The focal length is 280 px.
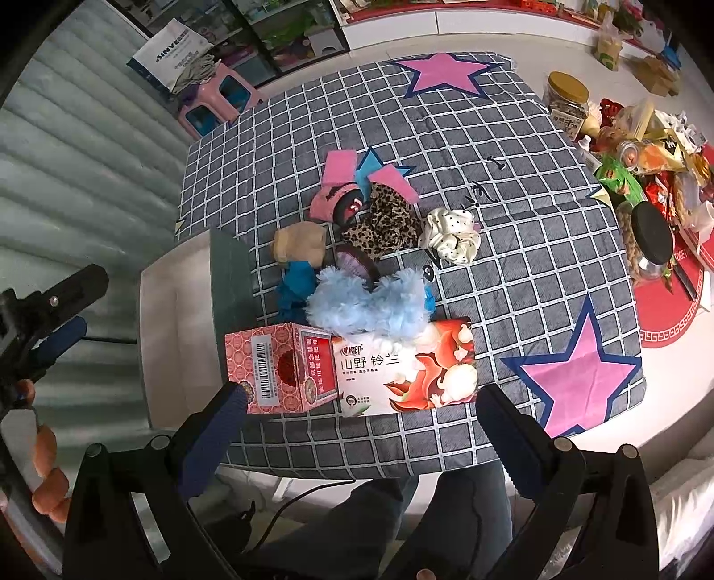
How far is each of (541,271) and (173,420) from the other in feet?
1.922

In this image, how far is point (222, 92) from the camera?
969 mm

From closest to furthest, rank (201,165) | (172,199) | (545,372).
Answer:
1. (545,372)
2. (201,165)
3. (172,199)

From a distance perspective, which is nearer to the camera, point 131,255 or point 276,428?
point 276,428

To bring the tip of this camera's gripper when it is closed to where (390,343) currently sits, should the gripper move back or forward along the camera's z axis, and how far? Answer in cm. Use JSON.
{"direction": "forward", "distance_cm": 14.9}

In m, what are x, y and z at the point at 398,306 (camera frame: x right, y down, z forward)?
(0.035, 0.002, 0.256)

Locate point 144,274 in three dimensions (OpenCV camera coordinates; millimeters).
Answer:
(-379, -54, 371)

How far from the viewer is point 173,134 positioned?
0.962m

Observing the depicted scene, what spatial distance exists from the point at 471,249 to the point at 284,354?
24.6cm

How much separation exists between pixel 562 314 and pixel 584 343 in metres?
0.052

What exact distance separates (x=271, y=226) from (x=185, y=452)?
40.6 centimetres

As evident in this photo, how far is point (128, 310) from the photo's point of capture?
710 mm

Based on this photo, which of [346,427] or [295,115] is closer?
[346,427]

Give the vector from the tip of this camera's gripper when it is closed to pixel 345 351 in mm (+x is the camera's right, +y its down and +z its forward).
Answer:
(-17, 13, 162)

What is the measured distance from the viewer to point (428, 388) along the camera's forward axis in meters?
0.262

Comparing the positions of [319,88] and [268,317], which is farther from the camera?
[319,88]

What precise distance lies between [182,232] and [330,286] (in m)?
0.416

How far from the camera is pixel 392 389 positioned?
0.271 m

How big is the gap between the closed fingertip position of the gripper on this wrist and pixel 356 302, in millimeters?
155

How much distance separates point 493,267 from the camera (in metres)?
0.322

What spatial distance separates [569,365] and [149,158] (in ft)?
4.998

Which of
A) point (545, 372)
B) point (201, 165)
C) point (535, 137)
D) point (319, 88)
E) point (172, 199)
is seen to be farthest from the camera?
point (172, 199)

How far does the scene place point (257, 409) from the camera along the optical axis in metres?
0.215

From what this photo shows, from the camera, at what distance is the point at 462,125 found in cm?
35.9

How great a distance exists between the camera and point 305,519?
84.3 cm

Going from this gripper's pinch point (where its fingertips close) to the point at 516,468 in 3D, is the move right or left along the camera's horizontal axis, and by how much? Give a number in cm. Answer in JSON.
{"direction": "right", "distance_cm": 5.0}

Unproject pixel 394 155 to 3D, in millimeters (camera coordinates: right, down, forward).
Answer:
(53, -234, 384)
